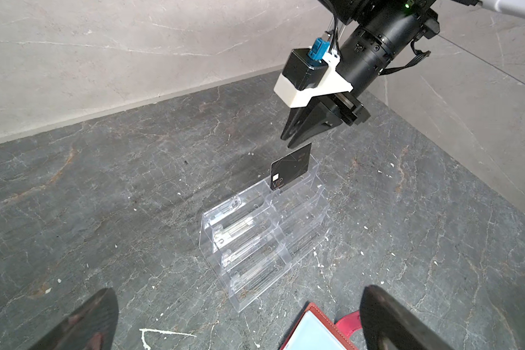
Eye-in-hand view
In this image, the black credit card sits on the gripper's right.
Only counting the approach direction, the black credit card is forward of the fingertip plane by 273 mm.
